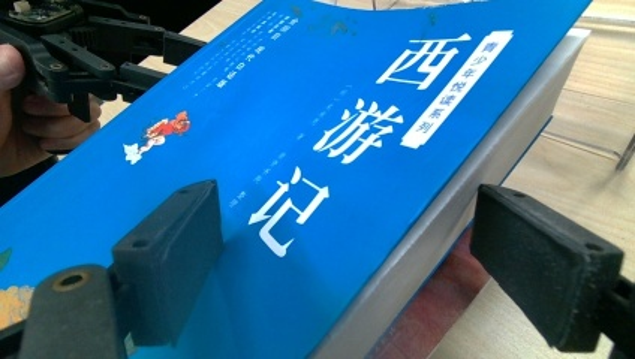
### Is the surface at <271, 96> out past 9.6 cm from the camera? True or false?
True

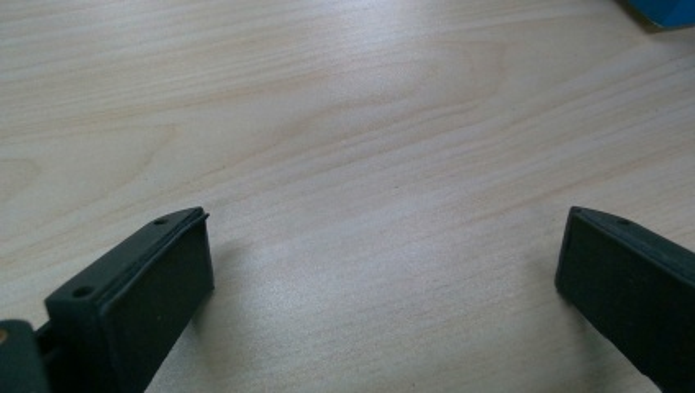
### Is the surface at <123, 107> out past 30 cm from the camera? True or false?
False

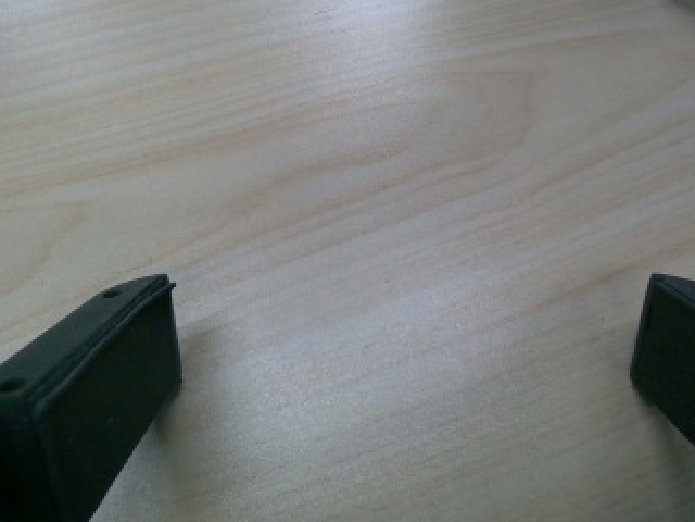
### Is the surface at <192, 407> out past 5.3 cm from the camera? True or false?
True

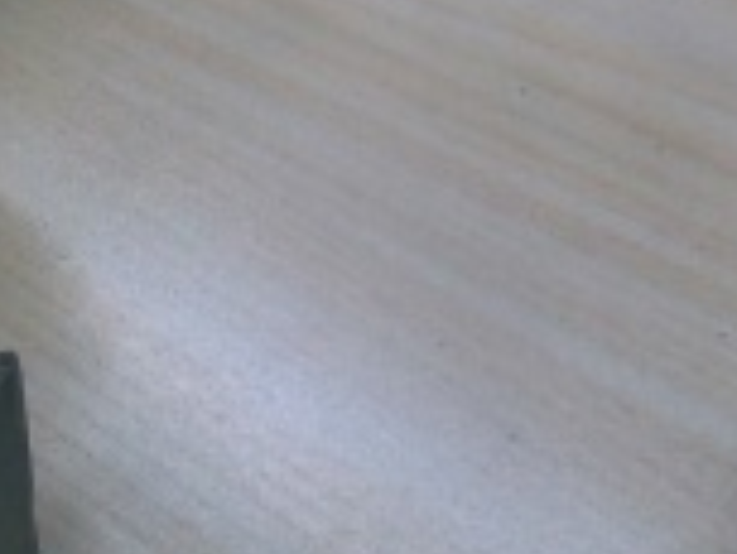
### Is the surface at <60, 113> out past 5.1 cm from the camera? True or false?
True

